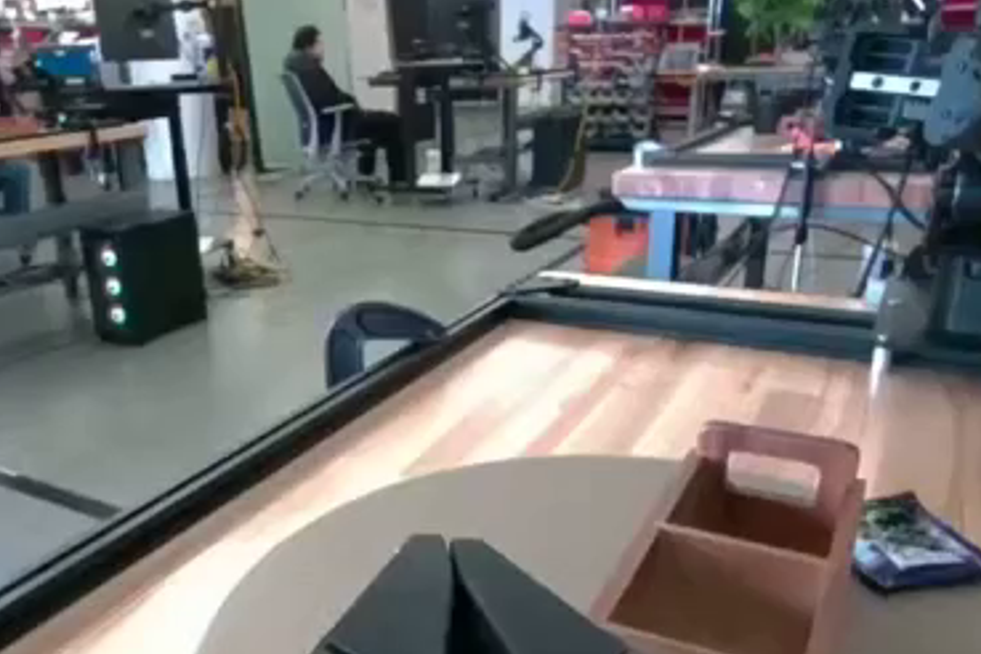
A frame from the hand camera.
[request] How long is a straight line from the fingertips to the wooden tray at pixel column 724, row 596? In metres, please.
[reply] Looks like 0.271 m.
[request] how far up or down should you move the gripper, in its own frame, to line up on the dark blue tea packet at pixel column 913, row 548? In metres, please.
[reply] Move 0.134 m down.
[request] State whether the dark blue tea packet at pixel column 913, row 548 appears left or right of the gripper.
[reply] From what I can see, right.
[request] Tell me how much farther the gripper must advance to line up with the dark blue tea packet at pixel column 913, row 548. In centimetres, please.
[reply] Roughly 26.5 cm.
